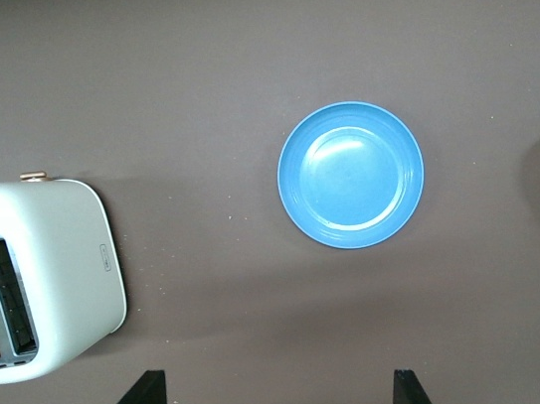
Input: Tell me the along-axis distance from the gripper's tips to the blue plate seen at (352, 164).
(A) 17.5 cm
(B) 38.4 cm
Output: (B)
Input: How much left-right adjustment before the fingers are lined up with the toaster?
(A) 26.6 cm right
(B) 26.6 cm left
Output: (B)
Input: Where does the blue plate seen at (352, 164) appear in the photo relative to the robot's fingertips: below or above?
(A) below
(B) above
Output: (B)
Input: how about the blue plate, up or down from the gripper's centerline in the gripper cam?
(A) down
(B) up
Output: (B)
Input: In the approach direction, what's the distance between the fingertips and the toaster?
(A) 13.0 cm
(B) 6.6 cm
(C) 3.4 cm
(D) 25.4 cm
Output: (D)
